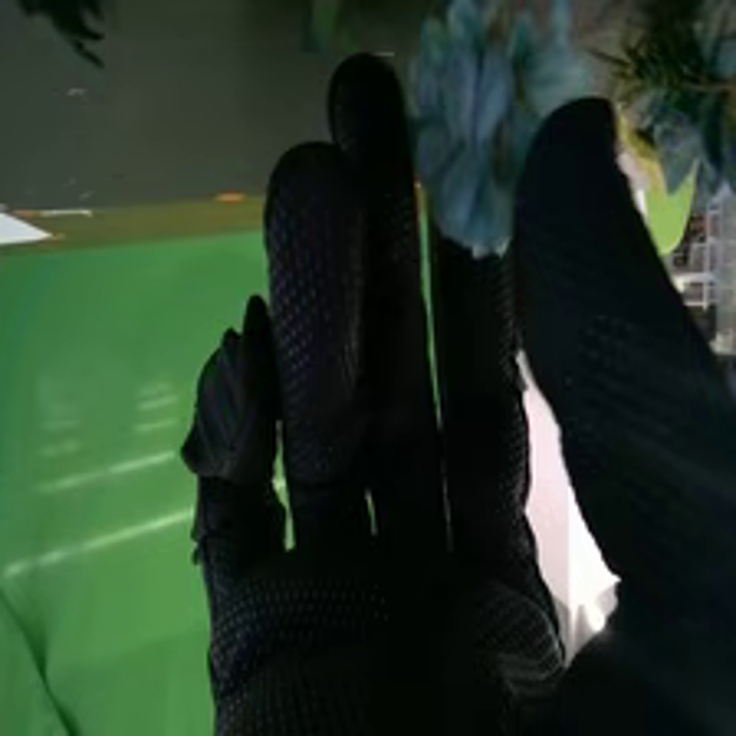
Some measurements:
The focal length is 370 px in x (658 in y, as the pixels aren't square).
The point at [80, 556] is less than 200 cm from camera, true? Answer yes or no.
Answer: yes
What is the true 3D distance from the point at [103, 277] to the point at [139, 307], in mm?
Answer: 102 mm
